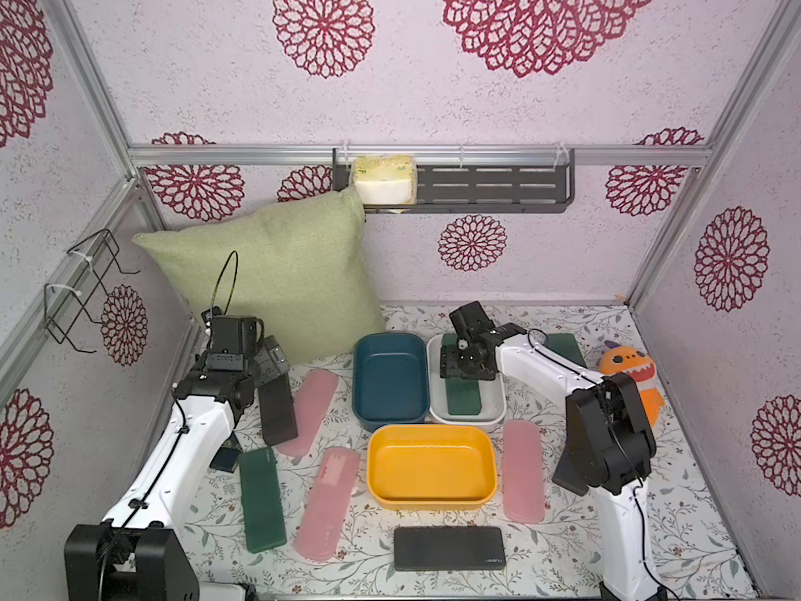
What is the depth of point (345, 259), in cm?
89.9
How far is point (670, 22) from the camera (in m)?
0.794
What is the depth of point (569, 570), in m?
0.821
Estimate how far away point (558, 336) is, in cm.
116.7
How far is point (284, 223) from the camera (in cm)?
87.5
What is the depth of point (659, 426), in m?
1.002
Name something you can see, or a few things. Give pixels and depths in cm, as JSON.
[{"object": "pink pencil case", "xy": [322, 519], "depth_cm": 87.6}, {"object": "pink pencil case", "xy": [523, 494], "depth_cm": 90.8}, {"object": "yellow white sponge", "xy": [384, 179], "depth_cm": 91.7}, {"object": "yellow storage box", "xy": [411, 467], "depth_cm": 94.7}]
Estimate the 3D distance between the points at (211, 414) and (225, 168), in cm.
65.3
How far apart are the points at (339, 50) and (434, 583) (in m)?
0.951
